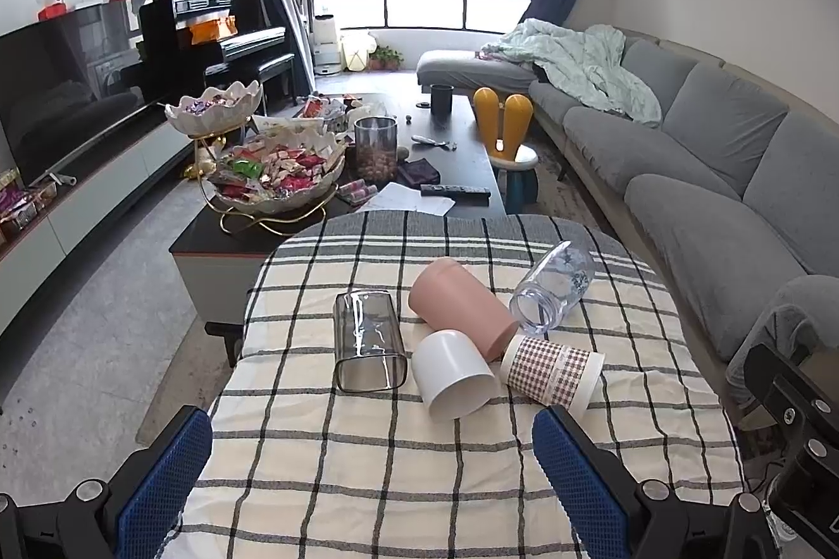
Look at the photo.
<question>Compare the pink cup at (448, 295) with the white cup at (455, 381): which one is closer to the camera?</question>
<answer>the white cup</answer>
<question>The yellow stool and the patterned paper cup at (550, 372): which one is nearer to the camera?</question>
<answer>the patterned paper cup</answer>
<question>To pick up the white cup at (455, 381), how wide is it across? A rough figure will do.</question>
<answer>approximately 61 millimeters</answer>
